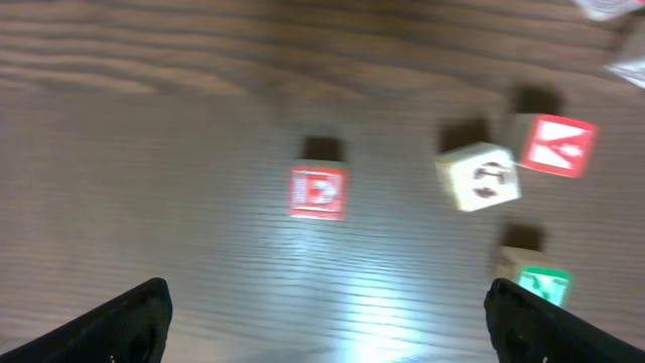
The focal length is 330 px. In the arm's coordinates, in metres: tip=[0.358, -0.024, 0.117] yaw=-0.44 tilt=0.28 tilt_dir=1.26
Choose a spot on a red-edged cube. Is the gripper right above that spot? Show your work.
Red-edged cube: pixel (318, 177)
Going straight down, the gripper lands at: (329, 210)
Error right in the picture ≈ -0.007 m
Error up in the picture ≈ 0.019 m
Picture right, in the arm's axes = (cos(yaw), sin(yaw)) = (cos(-0.44), sin(-0.44)) = (0.905, -0.426)
Picture up, in the arm's axes = (-sin(yaw), cos(yaw)) = (0.426, 0.905)
Move = error right × picture right + error up × picture up = -0.007 × (0.905, -0.426) + 0.019 × (0.426, 0.905) = (0.002, 0.020) m
Goal = tip + move = (0.358, -0.024) + (0.002, 0.020) = (0.360, -0.004) m
Distance to move = √(0.002² + 0.020²) = 0.02010 m
Lined up (within 0.02 m)? 0.02010 ≥ 0.02, so no
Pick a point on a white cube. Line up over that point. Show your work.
White cube: pixel (628, 66)
Going straight down, the gripper lands at: (329, 210)
Error right in the picture ≈ 0.166 m
Error up in the picture ≈ 0.084 m
Picture right, in the arm's axes = (cos(yaw), sin(yaw)) = (cos(-0.44), sin(-0.44)) = (0.905, -0.426)
Picture up, in the arm's axes = (-sin(yaw), cos(yaw)) = (0.426, 0.905)
Move = error right × picture right + error up × picture up = 0.166 × (0.905, -0.426) + 0.084 × (0.426, 0.905) = (0.186, 0.005) m
Goal = tip + move = (0.358, -0.024) + (0.186, 0.005) = (0.544, -0.019) m
Distance to move = √(0.186² + 0.005²) = 0.186 m
Lined up before the move (within 0.02 m)? 0.186 ≥ 0.02, so no
